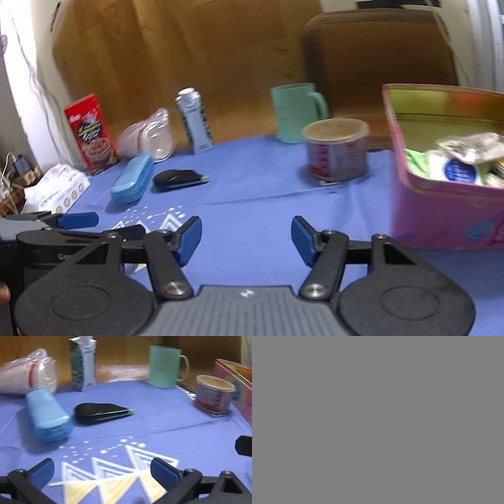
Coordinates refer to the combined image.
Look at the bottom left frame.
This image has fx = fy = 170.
How long is the black case at (100, 412), as best you can tell?
A. 4 inches
B. 2 inches
=> A
What is the distance between the camera and the black case at (100, 412)?
A. 6 inches
B. 10 inches
=> B
Which object, the can at (214, 394) or the drink carton at (83, 364), has more distance to the camera?
A. the can
B. the drink carton
=> B
